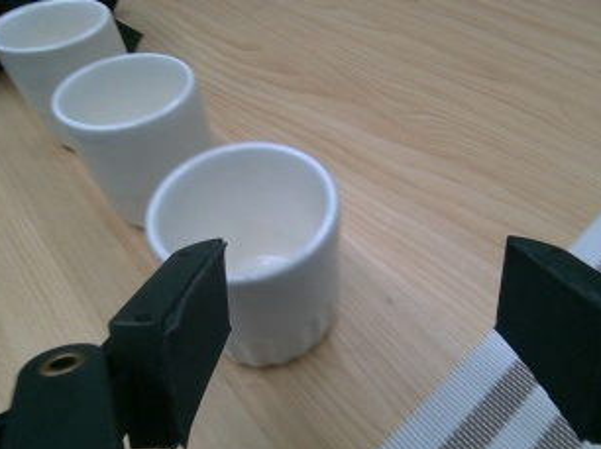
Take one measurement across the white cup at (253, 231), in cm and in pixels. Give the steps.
Actual span ~ 8.7 cm
Endpoints: (202, 155), (325, 335)
Span in pixels = sqrt((325 - 202)**2 + (335 - 155)**2) = 218 px
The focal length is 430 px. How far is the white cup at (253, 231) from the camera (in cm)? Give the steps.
Distance from the camera = focal length * actual span / span in pixels = 430 * 8.7 / 218 = 17.2 cm
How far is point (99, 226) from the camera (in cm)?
22.9
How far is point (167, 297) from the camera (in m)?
0.07
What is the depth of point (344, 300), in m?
0.20
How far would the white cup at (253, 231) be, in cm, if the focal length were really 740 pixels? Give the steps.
Distance from the camera = focal length * actual span / span in pixels = 740 * 8.7 / 218 = 29.5 cm
